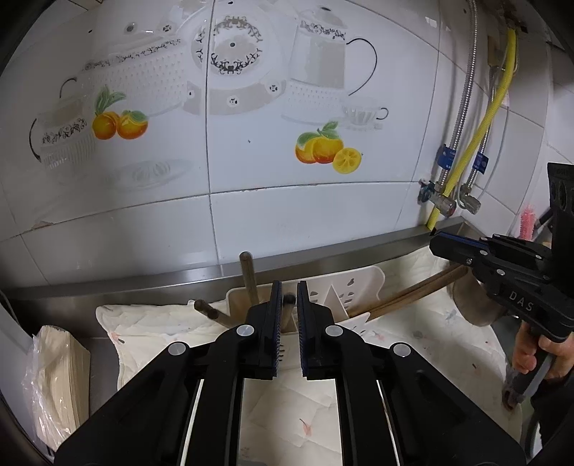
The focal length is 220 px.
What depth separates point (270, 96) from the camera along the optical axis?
19.5 centimetres

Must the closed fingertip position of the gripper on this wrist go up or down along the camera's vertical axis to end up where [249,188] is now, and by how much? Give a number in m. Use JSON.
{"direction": "up", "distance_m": 0.085}

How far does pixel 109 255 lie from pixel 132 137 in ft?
0.537

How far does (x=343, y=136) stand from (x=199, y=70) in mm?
183

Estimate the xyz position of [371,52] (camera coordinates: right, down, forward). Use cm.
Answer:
(10.1, -22.0, 18.9)

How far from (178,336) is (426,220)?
21.52 inches

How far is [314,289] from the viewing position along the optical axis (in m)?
0.267

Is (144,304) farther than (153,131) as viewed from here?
Yes

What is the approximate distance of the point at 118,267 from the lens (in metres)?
0.239

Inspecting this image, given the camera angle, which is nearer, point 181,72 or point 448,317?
point 181,72

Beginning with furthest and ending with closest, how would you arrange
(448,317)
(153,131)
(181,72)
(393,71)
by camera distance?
(448,317), (393,71), (153,131), (181,72)

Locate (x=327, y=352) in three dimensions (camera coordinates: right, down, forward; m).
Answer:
(0.014, 0.043, 0.070)

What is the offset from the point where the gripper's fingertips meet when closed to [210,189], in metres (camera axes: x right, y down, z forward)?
(-0.088, -0.082, 0.104)

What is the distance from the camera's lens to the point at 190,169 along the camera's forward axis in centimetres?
21.1

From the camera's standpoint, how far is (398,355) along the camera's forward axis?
6.0 centimetres

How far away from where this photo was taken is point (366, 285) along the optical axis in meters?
0.294

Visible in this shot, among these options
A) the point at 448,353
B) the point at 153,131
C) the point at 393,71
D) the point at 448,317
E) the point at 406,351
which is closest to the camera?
the point at 406,351

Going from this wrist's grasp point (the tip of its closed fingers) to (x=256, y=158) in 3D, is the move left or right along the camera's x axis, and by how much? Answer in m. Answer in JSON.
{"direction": "left", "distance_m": 0.035}

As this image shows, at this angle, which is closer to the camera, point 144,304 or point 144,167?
point 144,167

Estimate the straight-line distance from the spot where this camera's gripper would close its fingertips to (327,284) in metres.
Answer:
0.149

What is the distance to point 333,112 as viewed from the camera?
22.7 cm

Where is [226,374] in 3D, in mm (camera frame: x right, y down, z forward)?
(-19, 44, 56)

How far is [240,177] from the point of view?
0.786ft

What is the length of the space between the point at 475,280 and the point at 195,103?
54.7 centimetres

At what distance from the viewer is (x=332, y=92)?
212 mm

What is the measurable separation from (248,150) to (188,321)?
0.775 feet

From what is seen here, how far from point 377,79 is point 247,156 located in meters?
0.193
